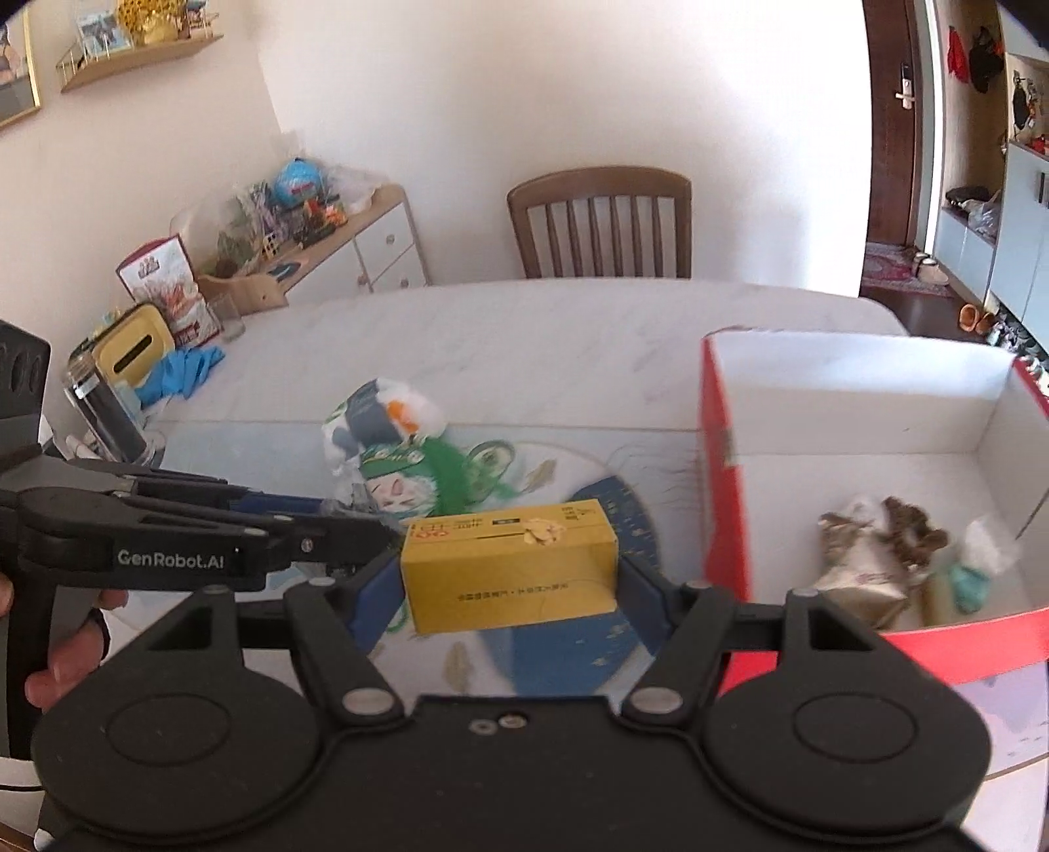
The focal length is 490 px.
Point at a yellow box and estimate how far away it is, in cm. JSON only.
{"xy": [530, 563], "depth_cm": 13.1}
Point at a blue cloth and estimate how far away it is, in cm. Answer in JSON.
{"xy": [180, 371], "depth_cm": 66.3}
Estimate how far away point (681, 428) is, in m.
0.40
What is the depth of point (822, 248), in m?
1.07
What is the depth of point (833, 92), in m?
0.76
